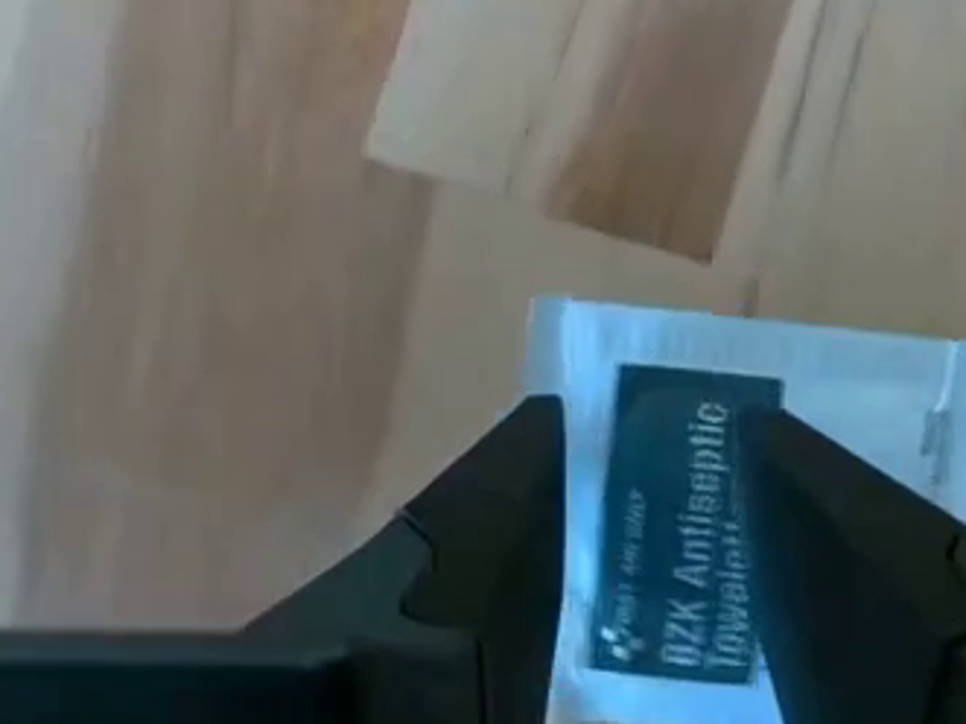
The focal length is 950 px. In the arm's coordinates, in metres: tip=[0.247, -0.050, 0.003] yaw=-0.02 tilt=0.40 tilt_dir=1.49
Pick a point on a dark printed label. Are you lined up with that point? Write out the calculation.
Dark printed label: at (672, 521)
Where the gripper would land: (662, 451)
Offset right in the picture: about 0.001 m
Offset up in the picture: about -0.008 m
Picture right, in the arm's axes = (cos(yaw), sin(yaw)) = (cos(-0.02), sin(-0.02)) = (1.000, -0.020)
Picture up, in the arm's axes = (-sin(yaw), cos(yaw)) = (0.020, 1.000)
Move = offset right * picture right + offset up * picture up = 0.001 * (1.000, -0.020) + (-0.008) * (0.020, 1.000) = (0.001, -0.008) m
Target = tip + move = (0.247, -0.050) + (0.001, -0.008) = (0.248, -0.058) m
Distance to move = sqrt(0.001^2 + (-0.008)^2) = 0.008 m
Lined up (within 0.02 m)? 0.008 < 0.02, so yes
